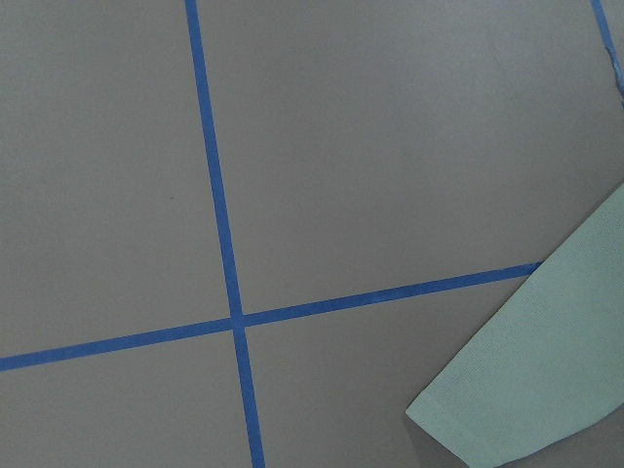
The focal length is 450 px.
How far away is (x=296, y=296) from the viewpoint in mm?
382

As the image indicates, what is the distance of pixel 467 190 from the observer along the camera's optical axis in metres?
0.409

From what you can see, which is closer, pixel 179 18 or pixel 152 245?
pixel 152 245

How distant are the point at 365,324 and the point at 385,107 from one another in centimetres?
19.5

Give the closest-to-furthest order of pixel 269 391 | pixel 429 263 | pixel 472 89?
pixel 269 391 < pixel 429 263 < pixel 472 89

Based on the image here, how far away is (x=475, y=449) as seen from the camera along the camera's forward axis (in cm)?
37.4

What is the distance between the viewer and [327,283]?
38.6cm

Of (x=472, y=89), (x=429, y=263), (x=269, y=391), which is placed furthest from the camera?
(x=472, y=89)

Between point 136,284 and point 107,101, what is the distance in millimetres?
160

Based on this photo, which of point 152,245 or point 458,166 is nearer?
point 152,245

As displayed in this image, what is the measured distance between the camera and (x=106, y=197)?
1.245ft

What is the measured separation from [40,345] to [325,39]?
1.170ft

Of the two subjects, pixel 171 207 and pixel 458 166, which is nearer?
pixel 171 207

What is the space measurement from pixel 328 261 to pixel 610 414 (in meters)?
0.280

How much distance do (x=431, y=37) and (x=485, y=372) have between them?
309 mm

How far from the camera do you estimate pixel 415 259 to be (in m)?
0.396

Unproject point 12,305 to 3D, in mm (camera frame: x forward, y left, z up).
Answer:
(361, 240, -55)

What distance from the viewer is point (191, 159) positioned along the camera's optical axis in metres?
0.390

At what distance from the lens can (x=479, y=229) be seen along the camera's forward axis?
405 mm

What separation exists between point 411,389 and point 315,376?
0.082 m

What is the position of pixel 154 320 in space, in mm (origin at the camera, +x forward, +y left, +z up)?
(369, 129, -68)

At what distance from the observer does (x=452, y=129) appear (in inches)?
16.42

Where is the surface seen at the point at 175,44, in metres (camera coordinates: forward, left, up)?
(0.404, 0.122, 0.172)
